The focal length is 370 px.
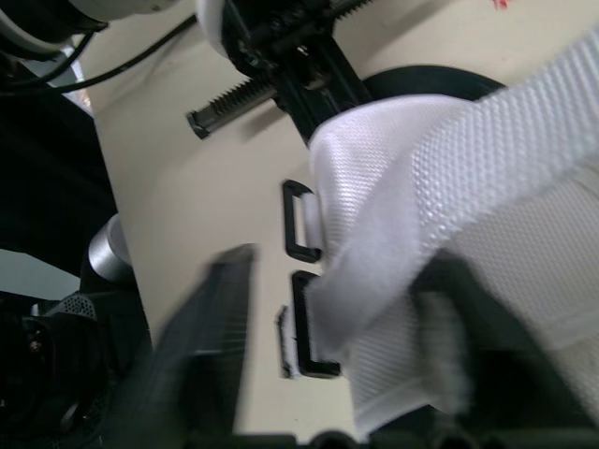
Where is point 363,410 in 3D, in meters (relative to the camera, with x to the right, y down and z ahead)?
(0.016, 0.045, 0.091)

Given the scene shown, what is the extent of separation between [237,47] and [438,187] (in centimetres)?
12.2

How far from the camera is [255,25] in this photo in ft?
0.437

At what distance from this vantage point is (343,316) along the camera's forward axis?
91mm

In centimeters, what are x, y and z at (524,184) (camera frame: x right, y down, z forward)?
(4.1, -0.8, 6.6)

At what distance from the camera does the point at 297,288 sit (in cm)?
10.9

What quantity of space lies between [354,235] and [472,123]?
3.6 centimetres

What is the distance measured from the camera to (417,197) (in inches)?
2.89

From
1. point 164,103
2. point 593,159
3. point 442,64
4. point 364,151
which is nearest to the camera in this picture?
point 593,159

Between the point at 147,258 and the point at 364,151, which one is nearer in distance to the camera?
the point at 364,151

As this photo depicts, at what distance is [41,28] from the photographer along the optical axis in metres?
0.215

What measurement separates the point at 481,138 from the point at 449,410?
0.179ft

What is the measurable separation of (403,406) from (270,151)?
153 millimetres

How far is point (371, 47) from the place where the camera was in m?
0.202

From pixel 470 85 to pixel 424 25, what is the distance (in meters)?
0.053

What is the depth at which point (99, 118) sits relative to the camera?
284mm

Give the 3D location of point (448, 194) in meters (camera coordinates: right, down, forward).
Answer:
(0.029, -0.007, 0.070)

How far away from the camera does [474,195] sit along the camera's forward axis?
0.068m

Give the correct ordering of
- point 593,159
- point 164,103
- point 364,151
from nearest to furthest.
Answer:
point 593,159, point 364,151, point 164,103

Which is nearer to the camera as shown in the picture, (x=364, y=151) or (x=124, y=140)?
(x=364, y=151)

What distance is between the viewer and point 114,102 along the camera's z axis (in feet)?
0.927

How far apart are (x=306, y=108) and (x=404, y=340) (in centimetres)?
9.8
